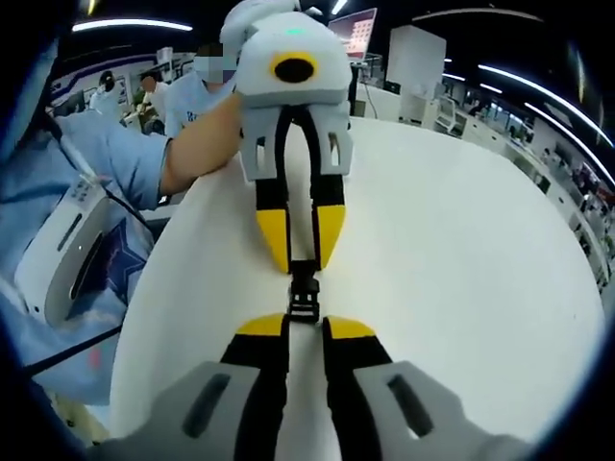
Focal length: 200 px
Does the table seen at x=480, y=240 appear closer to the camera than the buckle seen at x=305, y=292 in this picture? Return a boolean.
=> False
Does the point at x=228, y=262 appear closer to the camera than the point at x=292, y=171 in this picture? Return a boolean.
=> True
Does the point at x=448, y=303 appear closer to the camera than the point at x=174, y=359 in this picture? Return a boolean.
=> False
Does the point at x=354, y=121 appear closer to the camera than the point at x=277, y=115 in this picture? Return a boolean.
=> False
